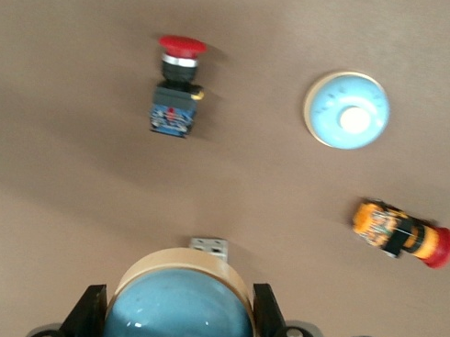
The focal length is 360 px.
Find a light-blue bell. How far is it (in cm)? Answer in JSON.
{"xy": [178, 326], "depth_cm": 12.5}
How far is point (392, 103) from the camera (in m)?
0.29
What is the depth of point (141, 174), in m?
0.35
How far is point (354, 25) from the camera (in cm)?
27.6
